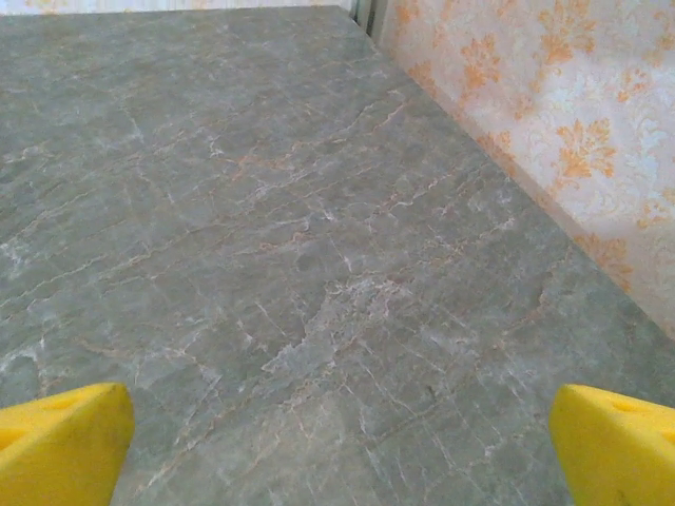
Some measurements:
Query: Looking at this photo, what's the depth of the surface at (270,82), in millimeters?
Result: approx. 383 millimeters
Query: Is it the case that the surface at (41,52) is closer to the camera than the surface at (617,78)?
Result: no
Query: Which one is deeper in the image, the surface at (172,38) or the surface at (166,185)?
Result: the surface at (172,38)
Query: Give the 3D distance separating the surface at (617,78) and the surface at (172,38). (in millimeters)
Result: approx. 394 millimeters
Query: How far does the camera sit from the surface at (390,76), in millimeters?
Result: approx. 426 millimeters
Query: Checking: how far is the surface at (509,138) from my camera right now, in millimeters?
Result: approx. 394 millimeters
